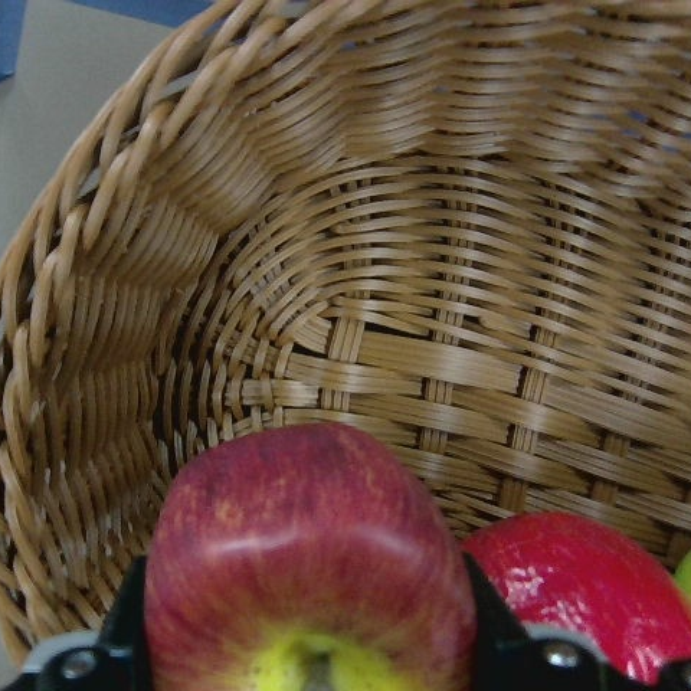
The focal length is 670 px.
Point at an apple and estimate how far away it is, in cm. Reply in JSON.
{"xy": [307, 567], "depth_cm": 11.7}
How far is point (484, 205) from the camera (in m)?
0.204
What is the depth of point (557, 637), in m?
0.119
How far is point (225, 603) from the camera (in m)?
0.119
